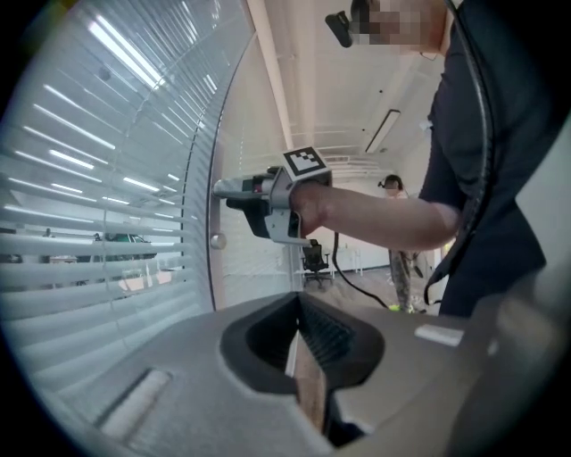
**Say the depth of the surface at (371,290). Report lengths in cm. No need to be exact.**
Around 211 centimeters.

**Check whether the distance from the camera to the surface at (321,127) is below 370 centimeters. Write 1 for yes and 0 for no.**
1

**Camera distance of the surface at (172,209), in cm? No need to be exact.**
Around 17 centimeters.

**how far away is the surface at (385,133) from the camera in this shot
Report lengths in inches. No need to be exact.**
Around 64 inches.

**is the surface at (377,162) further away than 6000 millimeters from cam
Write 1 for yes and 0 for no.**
0

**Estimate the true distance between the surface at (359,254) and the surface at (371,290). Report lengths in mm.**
Around 1160 millimeters.

